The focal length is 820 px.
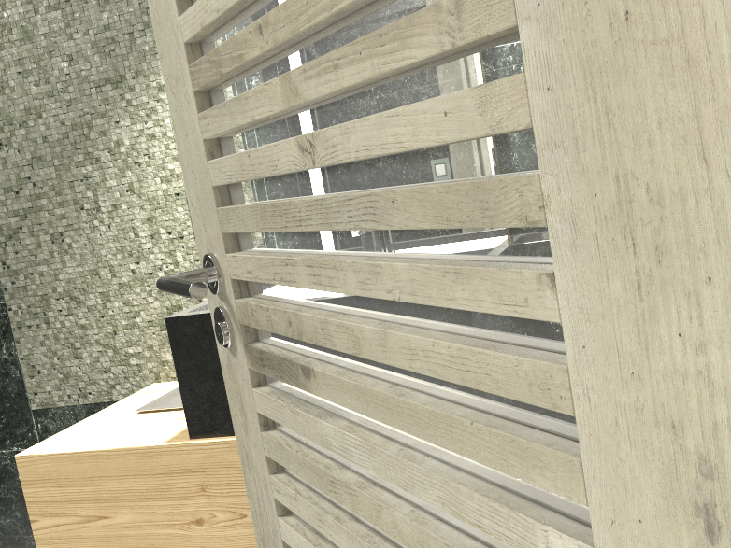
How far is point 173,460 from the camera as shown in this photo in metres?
2.17

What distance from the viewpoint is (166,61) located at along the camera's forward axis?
1234 millimetres

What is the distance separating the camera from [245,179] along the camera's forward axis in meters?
1.04

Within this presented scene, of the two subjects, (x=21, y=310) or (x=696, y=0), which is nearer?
(x=696, y=0)

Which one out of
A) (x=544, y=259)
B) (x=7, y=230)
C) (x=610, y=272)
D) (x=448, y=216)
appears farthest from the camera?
(x=7, y=230)

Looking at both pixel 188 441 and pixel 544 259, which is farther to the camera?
pixel 188 441

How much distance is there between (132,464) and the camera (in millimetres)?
2217

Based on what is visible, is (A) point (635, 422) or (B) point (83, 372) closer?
(A) point (635, 422)

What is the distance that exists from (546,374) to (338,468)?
49 cm

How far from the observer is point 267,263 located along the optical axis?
3.38ft

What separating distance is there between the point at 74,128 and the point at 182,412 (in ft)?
3.50

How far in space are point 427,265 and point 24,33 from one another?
8.51ft

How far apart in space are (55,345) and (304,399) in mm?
2210

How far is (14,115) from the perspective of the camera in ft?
9.59

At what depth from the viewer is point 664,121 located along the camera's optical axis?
42 centimetres

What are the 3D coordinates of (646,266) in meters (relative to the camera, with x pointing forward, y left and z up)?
(0.45, -0.16, 0.00)

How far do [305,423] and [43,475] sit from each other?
61.0 inches

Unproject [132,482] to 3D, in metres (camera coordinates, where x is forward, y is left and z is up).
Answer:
(2.23, 0.60, -0.54)

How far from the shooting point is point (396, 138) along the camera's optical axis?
68 cm

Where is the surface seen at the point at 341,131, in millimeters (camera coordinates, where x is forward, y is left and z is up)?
(768, 21, 134)

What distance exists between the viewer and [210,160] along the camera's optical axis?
1.16 meters

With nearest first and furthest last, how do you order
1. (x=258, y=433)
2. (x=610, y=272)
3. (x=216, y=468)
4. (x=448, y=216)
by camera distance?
(x=610, y=272) → (x=448, y=216) → (x=258, y=433) → (x=216, y=468)

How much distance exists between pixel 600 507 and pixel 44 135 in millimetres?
2740
